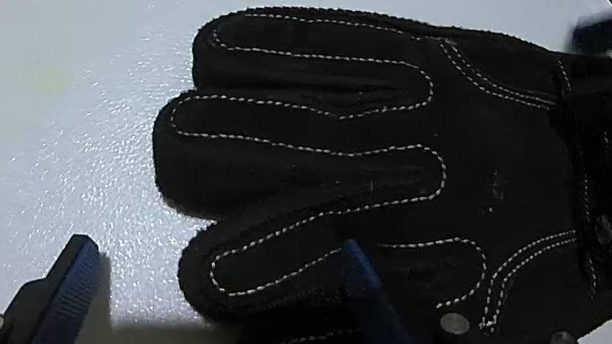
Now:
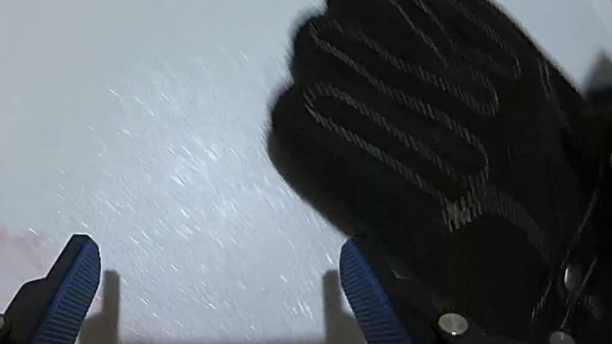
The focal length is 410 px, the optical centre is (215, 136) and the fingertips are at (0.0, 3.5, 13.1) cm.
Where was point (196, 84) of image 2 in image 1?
[86, 135]
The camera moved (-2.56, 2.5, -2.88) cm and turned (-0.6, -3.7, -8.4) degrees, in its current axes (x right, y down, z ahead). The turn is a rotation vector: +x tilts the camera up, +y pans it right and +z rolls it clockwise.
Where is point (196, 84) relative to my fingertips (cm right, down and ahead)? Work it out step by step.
Same point in image 1: (86, 135)
Lens distortion: small
Without the rotation = (86, 135) rotated by (0.6, 3.7, 8.4) degrees = (116, 114)
Parallax in x = 116 - 196 = -80 px
Pixels from centre = 116 - 215 = -99 px
Depth = (focal length * move right - pixels from centre * move ahead) / parallax = (410 * (-2.56) - (-99) * (-2.88)) / (-80) = (-1049.6 - 285.12) / (-80) = -1334.72 / (-80) = 16.7 cm
Right of the camera = (x - centre x) * depth / focal length = (196 - 215) * 16.7 / 410 = -0.8 cm
Down from the camera = (y - centre y) * depth / focal length = (84 - 136) * 16.7 / 410 = -2.1 cm
Offset = (right, down, depth) - fingertips = (-0.8, -2.1, 16.7) - (0.0, 3.5, 13.1) = (-0.8, -5.6, 3.6) cm
Is that point where the fingertips would close? no
